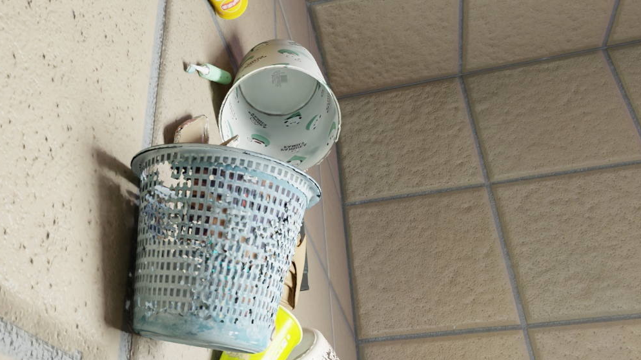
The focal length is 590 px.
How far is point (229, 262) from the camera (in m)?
0.95
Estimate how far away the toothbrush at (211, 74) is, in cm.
107.4
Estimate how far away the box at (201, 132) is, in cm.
90.4
